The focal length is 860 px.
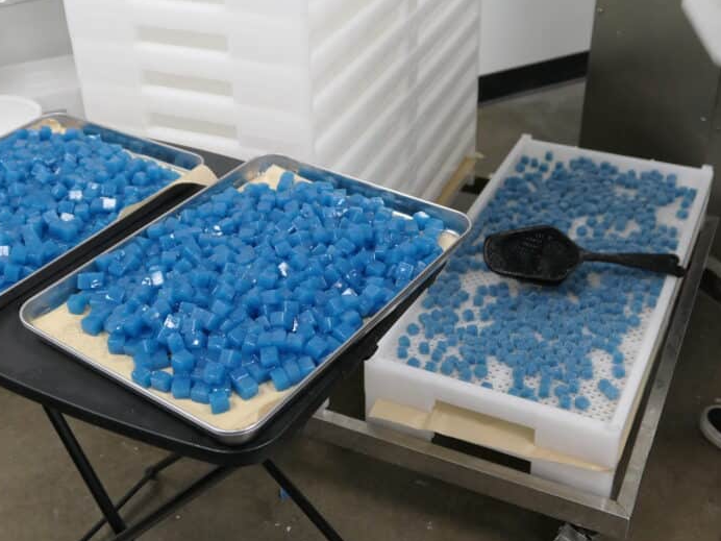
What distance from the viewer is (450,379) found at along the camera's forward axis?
1.35 metres

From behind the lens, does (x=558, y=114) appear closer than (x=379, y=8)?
No

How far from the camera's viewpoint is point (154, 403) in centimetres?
79

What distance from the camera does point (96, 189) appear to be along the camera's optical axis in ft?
3.49

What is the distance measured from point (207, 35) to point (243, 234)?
1.78 ft

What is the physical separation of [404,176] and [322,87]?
1.59 feet

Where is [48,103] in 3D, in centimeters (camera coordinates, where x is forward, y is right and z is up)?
(183, -68, 36)

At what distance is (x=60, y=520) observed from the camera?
1486mm

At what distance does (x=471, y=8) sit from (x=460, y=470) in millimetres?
1120

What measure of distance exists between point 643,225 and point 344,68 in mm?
701

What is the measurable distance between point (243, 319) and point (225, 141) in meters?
0.61

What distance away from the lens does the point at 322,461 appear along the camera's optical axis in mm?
1592

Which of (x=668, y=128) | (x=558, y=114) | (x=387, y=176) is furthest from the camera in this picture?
(x=558, y=114)

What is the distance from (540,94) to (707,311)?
1.18 metres

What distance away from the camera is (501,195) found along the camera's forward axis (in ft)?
6.07

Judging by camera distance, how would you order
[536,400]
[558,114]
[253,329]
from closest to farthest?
[253,329] → [536,400] → [558,114]

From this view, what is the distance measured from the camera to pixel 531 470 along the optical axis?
4.41ft

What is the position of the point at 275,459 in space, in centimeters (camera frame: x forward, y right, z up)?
(158, -16, -34)

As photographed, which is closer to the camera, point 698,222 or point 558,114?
point 698,222

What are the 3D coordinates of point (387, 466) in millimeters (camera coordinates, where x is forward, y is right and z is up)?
(1586, 47, -355)

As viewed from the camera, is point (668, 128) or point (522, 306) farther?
point (668, 128)

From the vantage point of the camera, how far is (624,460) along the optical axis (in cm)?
144

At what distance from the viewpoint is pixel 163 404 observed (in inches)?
30.3
